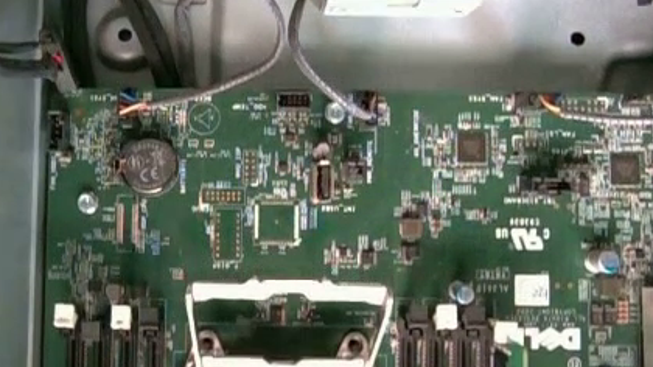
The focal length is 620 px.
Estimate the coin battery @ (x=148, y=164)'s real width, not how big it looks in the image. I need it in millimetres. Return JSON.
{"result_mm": 22}
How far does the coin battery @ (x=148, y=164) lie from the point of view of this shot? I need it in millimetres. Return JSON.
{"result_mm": 231}
